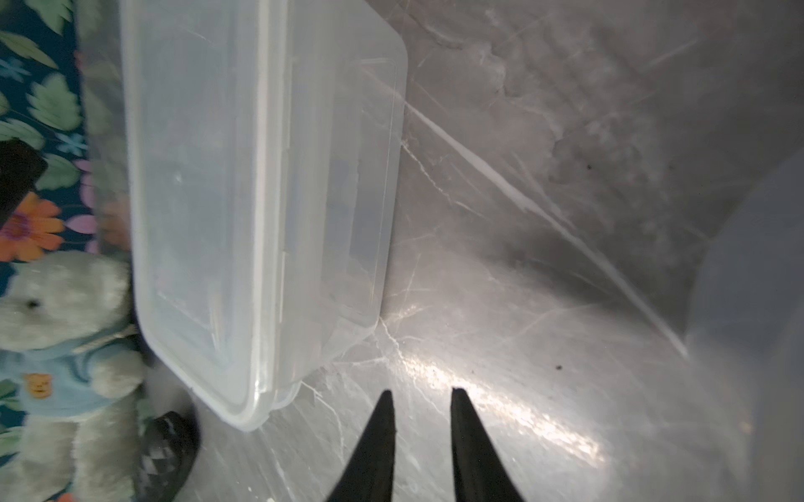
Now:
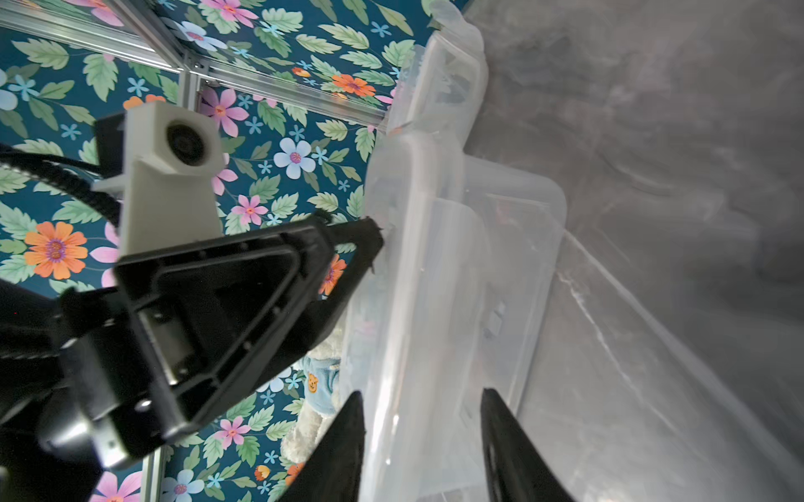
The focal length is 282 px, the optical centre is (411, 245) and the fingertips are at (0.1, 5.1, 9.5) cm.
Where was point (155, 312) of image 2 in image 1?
out of view
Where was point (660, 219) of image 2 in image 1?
[456, 68]
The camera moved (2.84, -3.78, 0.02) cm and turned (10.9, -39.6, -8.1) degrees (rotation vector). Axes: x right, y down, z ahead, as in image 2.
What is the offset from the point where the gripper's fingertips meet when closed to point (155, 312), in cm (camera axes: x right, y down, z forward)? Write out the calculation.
Same point in image 1: out of view, so can't triangulate
Estimated depth ≈ 9.9 cm
Right of the camera ≈ -9.0 cm
Down from the camera ≈ 2.2 cm
From the fingertips = (right, down, depth) - fingertips = (-9.0, 2.2, 9.9) - (0.1, 5.1, 9.5) = (-9.1, -2.9, 0.4) cm
If I closed now, would that point be between the fingertips? no
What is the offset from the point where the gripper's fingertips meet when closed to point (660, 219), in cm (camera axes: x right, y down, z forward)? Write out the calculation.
Same point in image 1: (456, 68)
Lens distortion: small, but non-square pixels can throw off triangulation
Estimated depth ≈ 9.8 cm
Right of the camera = (x - centre x) × depth / focal length = (660 - 411) × 9.8 / 282 = 8.7 cm
Down from the camera = (y - centre y) × depth / focal length = (219 - 245) × 9.8 / 282 = -0.9 cm
From the fingertips = (right, down, depth) - fingertips = (8.7, -0.9, 9.8) - (0.1, 5.1, 9.5) = (8.6, -6.0, 0.3) cm
If I closed now, would that point be between the fingertips? no
